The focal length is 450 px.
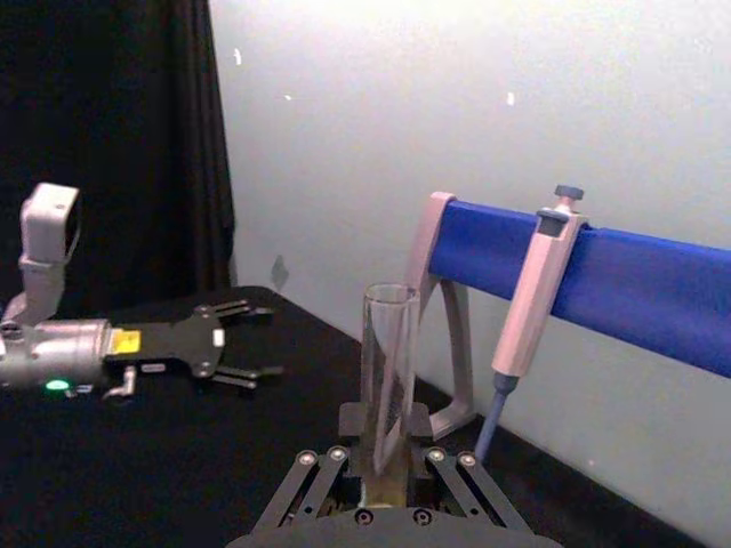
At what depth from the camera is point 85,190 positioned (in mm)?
871

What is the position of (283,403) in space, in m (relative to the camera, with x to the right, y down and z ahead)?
(-0.097, 0.159, 0.551)

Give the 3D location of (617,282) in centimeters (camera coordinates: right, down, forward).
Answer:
(16.5, 0.5, 28.9)

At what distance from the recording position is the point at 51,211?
289 mm

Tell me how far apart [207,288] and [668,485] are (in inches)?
36.07

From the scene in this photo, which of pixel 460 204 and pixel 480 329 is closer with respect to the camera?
pixel 460 204

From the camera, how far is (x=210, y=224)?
1.003 metres

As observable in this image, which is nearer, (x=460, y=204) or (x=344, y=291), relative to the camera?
(x=460, y=204)

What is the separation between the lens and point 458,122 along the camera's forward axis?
0.504m

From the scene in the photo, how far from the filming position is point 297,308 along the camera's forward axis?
83.6 cm

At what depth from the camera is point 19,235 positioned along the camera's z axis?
0.828 metres

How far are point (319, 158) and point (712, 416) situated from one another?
0.589 metres

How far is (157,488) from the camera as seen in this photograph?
0.413 meters

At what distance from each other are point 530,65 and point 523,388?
334mm

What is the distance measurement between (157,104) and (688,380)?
987 millimetres

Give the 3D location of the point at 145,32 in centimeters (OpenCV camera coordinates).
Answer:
(-42.7, -47.6, 87.7)

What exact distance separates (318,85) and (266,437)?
1.678ft

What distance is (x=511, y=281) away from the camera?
1.141 ft

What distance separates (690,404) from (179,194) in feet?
3.150

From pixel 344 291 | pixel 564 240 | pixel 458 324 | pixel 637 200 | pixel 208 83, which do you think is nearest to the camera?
pixel 564 240

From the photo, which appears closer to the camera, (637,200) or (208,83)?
(637,200)

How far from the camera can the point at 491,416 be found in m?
0.331

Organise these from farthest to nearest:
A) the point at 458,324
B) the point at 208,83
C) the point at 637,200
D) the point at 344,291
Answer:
the point at 208,83 → the point at 344,291 → the point at 458,324 → the point at 637,200
